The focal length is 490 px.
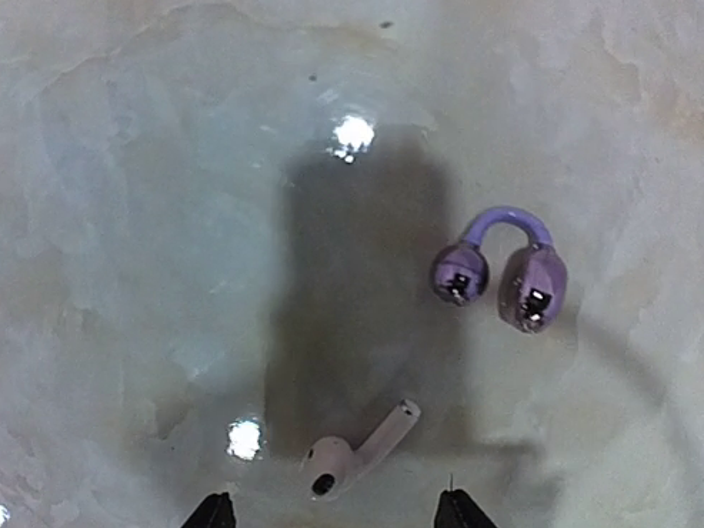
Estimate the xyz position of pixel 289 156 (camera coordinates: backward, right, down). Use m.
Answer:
(-0.106, -0.014, -0.024)

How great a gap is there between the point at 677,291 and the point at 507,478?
0.222 feet

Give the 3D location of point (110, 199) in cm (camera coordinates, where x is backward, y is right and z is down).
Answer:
(-10.8, -5.9, -1.6)

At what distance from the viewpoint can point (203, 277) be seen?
4.36 inches

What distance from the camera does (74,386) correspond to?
11.6cm

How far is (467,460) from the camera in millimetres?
118

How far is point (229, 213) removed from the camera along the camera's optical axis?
108mm

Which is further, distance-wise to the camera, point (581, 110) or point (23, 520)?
point (23, 520)

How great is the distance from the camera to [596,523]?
12.1 cm

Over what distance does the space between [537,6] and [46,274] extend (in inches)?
5.56

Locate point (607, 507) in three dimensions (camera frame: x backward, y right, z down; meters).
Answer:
(-0.121, 0.078, 0.073)

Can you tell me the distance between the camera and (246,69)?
103mm

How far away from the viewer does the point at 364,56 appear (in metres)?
0.102

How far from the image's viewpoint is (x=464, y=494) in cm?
8.8

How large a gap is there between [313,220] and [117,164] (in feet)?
0.163

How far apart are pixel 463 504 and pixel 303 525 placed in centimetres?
5.8

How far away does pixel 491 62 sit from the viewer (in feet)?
0.335

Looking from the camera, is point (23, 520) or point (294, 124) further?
point (23, 520)

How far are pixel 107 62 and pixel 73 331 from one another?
0.070 meters

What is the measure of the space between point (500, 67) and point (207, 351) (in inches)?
3.80

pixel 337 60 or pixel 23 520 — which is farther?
pixel 23 520
